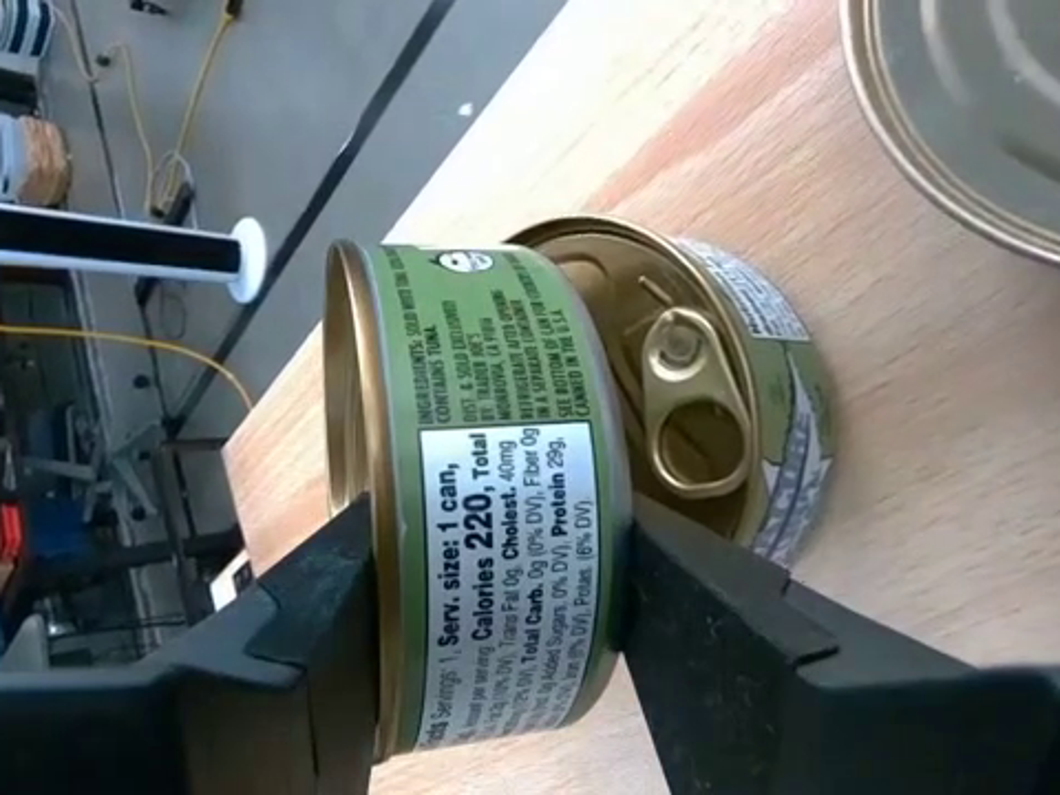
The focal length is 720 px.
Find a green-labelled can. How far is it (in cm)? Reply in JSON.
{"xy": [471, 405], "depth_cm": 8.9}
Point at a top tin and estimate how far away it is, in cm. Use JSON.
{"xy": [992, 80], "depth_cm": 8.1}
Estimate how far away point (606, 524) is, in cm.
9.0
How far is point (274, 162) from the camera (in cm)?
235.4
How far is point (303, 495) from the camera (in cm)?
29.4
